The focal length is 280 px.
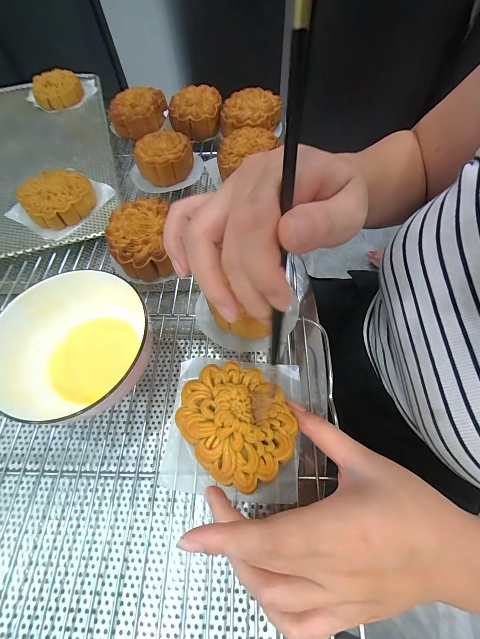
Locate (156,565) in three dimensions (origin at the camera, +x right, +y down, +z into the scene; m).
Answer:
(-0.061, 0.180, 0.205)

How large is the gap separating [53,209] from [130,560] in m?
0.346

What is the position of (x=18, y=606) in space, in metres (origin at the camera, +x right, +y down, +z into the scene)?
(-0.157, 0.204, 0.199)

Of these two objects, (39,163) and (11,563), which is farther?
(39,163)

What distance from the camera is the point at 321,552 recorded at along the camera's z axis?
143 millimetres

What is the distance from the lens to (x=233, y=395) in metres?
0.198

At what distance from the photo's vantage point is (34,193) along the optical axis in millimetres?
326

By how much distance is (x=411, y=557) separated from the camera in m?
0.148

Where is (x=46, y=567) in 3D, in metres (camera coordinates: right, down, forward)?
(-0.144, 0.185, 0.209)

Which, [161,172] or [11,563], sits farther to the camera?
[161,172]

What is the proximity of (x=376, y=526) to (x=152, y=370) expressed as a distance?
209mm

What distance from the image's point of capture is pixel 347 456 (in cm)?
18.4

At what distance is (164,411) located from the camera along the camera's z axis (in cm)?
25.5

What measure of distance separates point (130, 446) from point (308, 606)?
16.7 cm

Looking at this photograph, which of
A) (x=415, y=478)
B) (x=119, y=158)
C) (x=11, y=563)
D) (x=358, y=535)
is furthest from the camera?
(x=119, y=158)

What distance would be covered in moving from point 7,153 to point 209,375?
50.2 centimetres

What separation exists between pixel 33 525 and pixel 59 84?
629 millimetres

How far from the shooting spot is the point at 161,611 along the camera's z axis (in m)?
0.193

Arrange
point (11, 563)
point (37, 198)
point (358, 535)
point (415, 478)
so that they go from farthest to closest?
point (37, 198) > point (11, 563) > point (415, 478) > point (358, 535)

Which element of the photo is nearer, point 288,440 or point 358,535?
point 358,535

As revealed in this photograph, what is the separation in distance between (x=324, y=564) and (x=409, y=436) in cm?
23.9

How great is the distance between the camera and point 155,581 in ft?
0.659

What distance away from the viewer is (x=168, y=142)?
1.128ft
